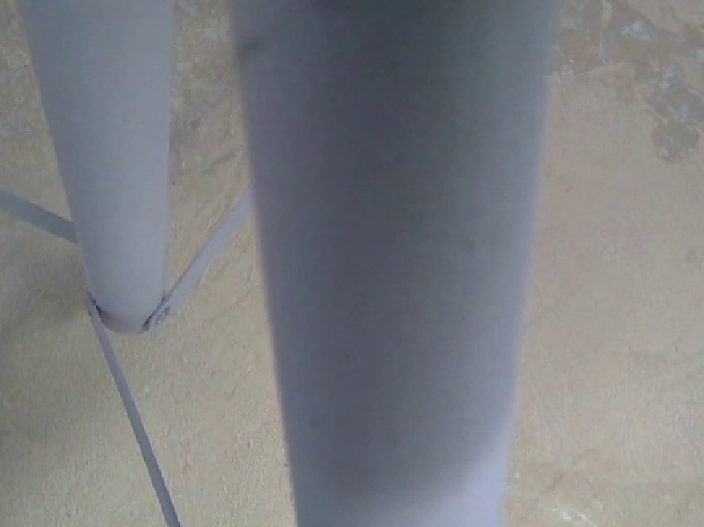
Input: What's the 3D distance pixel (138,141) to pixel (106,443) in inches?
Output: 5.3
Input: What's the 3D distance pixel (17,239) to pixel (146,99) in inches?
Output: 5.9
Input: What's the 3D distance pixel (111,292) to pixel (229,402) in inches?
Output: 3.6
Input: Is pixel (111,292) farther from the camera than pixel (106,443), or is it the other way around?
Output: pixel (106,443)
Input: I want to know how far pixel (138,141) is from the camera. Measure in inches.
Output: 4.1
